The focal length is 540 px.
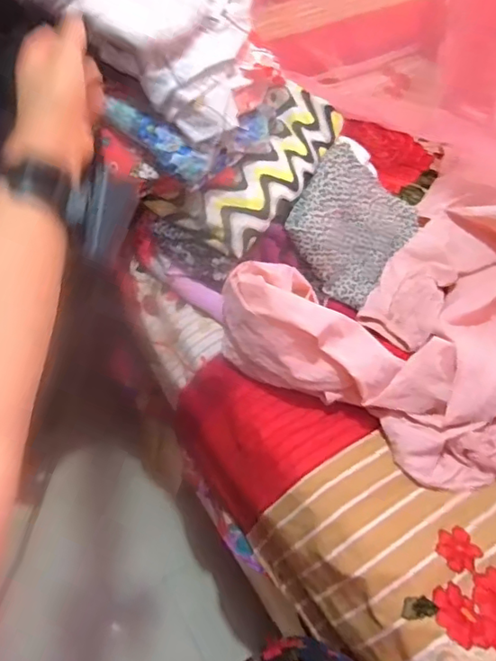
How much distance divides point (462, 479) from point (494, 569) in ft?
0.267

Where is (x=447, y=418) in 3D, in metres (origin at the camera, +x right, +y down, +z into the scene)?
(0.200, 0.085, 0.609)

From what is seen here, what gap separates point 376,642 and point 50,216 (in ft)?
1.622

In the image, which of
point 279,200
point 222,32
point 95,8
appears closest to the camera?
point 95,8

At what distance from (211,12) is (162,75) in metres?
0.094

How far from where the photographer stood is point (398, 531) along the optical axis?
598 mm

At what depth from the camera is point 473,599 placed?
0.572 m

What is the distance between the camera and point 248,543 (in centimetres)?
71.2

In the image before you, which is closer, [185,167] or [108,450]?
[185,167]

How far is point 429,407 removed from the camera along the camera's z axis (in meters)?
0.619

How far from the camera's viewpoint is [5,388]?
0.943 feet

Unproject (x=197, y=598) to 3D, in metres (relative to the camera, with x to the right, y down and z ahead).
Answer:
(-0.087, 0.416, 0.925)

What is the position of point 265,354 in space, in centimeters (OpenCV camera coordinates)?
(1.6, 2.4, 63.4)

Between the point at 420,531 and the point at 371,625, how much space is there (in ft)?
0.324

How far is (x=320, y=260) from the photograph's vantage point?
0.696 m

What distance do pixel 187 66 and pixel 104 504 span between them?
74.0cm

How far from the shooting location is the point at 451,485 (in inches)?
24.64

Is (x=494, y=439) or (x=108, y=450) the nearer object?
(x=494, y=439)

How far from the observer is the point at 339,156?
2.437 feet

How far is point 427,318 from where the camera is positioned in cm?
70.5

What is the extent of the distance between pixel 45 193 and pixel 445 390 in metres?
0.462

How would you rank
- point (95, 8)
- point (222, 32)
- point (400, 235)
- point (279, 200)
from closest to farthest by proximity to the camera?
point (95, 8) → point (222, 32) → point (279, 200) → point (400, 235)
